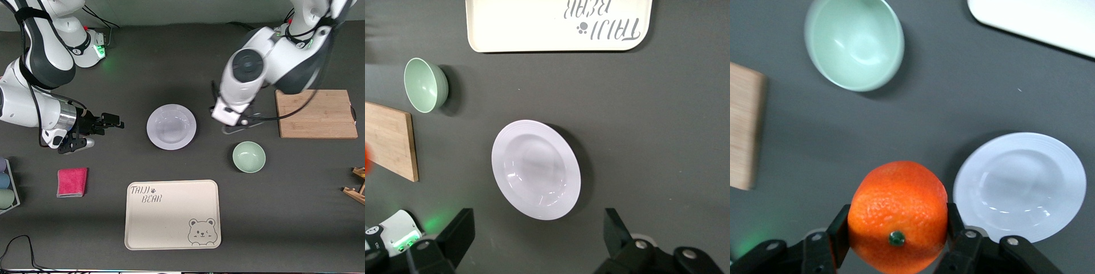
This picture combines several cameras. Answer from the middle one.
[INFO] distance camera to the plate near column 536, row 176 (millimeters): 483
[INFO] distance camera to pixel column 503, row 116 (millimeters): 504
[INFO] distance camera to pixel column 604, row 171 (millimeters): 418
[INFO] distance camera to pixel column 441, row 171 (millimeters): 674
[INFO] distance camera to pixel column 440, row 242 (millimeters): 113
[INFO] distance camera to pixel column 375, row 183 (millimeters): 931
